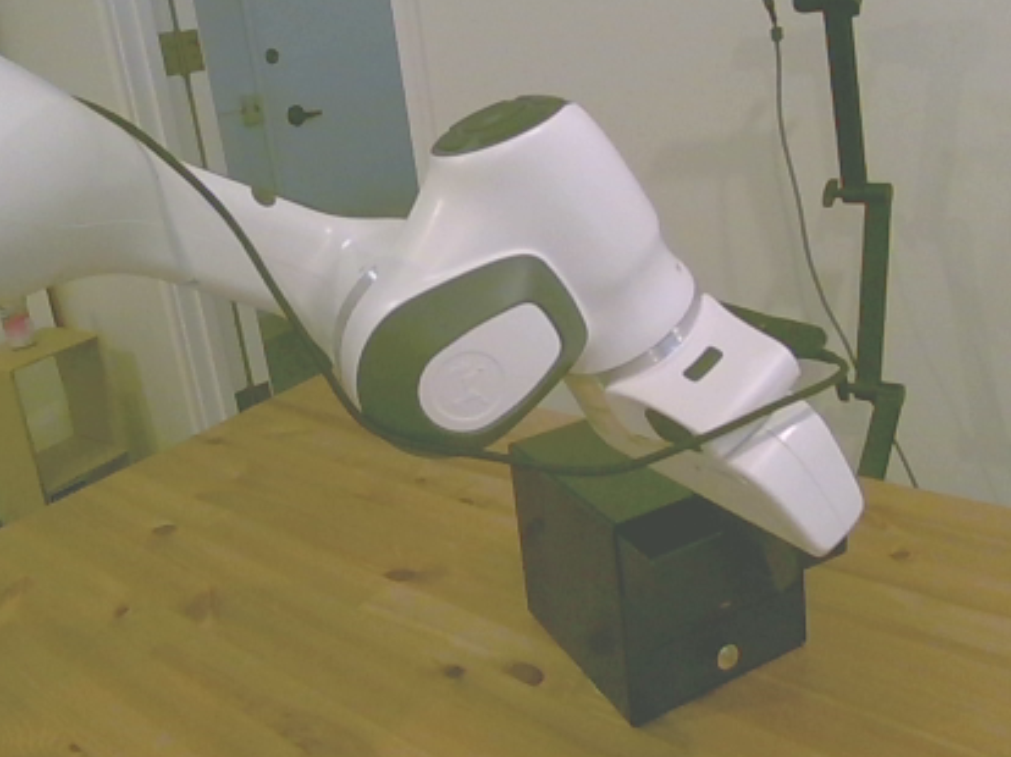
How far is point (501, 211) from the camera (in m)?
0.436
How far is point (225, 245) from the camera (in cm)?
50.0
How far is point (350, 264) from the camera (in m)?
0.503
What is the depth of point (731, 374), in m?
0.458
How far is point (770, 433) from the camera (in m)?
0.455
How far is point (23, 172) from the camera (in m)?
0.360
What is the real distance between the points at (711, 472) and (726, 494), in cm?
1.6
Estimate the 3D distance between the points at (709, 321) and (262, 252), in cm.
23.5
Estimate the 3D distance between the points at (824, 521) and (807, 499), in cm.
1.6
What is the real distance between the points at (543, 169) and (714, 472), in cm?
19.4
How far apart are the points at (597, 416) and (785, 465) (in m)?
0.101
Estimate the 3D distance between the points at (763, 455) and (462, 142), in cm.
20.2
